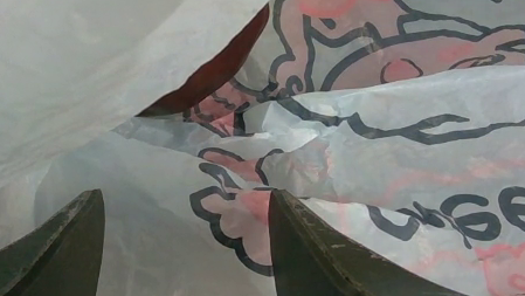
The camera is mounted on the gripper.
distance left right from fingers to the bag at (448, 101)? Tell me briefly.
Looks like 10.6 centimeters to the right.
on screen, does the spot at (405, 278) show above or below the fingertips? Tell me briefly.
In the photo, the spot at (405, 278) is below the fingertips.
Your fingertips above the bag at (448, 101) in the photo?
No.
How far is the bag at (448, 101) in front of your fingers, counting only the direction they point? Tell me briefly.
Estimated 6.1 centimeters.
